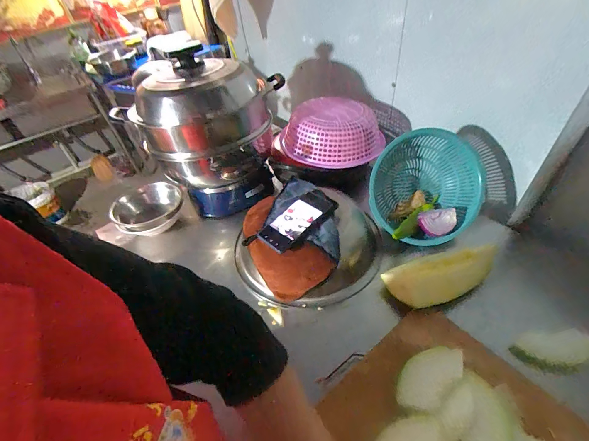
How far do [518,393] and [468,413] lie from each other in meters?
0.10

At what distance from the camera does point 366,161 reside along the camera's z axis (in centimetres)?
79.7

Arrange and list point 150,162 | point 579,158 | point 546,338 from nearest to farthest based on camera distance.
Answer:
point 546,338, point 579,158, point 150,162

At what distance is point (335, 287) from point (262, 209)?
0.26 meters

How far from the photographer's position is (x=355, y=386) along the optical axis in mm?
490

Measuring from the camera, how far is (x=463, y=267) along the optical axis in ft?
1.88

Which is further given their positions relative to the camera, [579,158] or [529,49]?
[529,49]

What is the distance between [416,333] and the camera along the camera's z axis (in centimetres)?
52.8

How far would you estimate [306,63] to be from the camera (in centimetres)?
107.4

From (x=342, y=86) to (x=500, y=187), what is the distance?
0.72 meters

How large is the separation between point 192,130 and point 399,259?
607 mm

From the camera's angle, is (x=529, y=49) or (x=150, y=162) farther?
(x=150, y=162)

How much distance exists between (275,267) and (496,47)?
32.39 inches

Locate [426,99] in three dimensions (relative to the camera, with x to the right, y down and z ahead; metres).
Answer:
(0.424, -0.388, 0.923)

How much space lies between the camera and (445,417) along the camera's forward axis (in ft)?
1.37

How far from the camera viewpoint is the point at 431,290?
555mm

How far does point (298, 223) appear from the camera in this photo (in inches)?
24.58

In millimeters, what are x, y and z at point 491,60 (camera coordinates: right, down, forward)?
(542, -441, 794)

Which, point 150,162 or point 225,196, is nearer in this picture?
point 225,196

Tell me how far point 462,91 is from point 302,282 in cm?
77.5

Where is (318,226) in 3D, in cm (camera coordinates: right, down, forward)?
(5.1, 1.4, 62.1)

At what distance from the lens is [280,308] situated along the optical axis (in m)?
0.63

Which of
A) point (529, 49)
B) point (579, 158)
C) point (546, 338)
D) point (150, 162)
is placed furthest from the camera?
point (150, 162)
